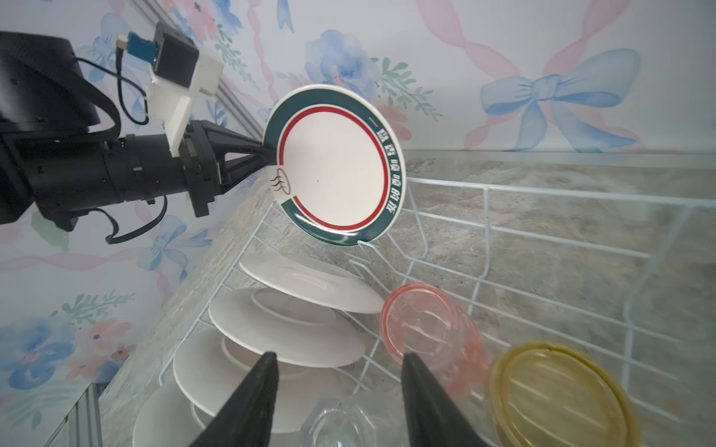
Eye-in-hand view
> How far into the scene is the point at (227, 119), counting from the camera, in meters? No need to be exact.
0.72 m
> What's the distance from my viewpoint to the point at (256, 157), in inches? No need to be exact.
12 in
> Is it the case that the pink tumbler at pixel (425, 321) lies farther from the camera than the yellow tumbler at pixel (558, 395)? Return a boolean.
true
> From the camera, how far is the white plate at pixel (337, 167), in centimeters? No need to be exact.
29 cm
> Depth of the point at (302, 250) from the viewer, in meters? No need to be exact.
0.47 m
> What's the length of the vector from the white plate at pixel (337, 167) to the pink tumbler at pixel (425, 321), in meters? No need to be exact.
0.18 m
